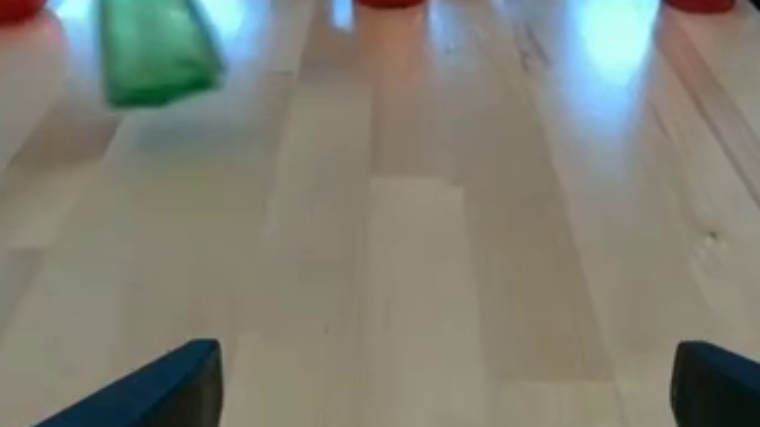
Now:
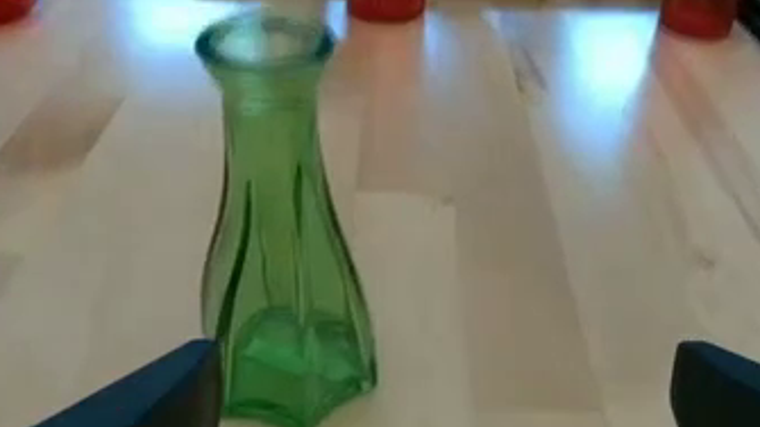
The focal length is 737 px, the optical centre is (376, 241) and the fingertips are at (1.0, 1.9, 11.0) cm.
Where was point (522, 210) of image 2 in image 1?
[530, 188]
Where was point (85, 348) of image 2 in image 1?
[114, 340]
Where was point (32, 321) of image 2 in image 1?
[62, 313]
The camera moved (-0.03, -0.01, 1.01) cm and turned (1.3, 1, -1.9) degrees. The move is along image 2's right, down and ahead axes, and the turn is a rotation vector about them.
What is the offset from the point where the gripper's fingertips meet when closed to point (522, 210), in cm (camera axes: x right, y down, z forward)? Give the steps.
Match in image 1: (530, 188)
Lens distortion: small
Corrected for the turn = (530, 188) rotated by (-1.3, -1, 1.9) degrees = (518, 210)
Shift in x = 518 - 522 = -4 px, too small to triangulate
Depth by eye ≈ 35.2 cm
Right of the camera = (x - centre x) · depth / focal length = (522 - 376) · 35.2 / 737 = 7.0 cm
Down from the camera = (y - centre y) · depth / focal length = (210 - 241) · 35.2 / 737 = -1.5 cm
From the fingertips = (right, down, depth) - fingertips = (7.0, -1.5, 35.2) - (1.0, 1.9, 11.0) = (6.0, -3.4, 24.2) cm
Would closing now pinch that exact spot? no
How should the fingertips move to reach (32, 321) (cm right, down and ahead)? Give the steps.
Match in image 1: (62, 313)
Lens distortion: small
Corrected for the turn = (62, 313) rotated by (-1.3, -1, 1.9) degrees = (43, 320)
Shift in x = 43 - 32 = 11 px
Pixels from centre = 43 - 376 = -333 px
Depth = (focal length · move right - pixels from centre · move ahead) / shift = (737 · (-0.03) - (-333) · 1.01) / 11 = (-22.11 - (-336.33)) / 11 = 314.22 / 11 = 28.6 cm
Right of the camera = (x - centre x) · depth / focal length = (32 - 376) · 28.6 / 737 = -13.3 cm
Down from the camera = (y - centre y) · depth / focal length = (321 - 241) · 28.6 / 737 = 3.1 cm
From the fingertips = (right, down, depth) - fingertips = (-13.3, 3.1, 28.6) - (1.0, 1.9, 11.0) = (-14.3, 1.2, 17.6) cm
Would closing now pinch that exact spot? no
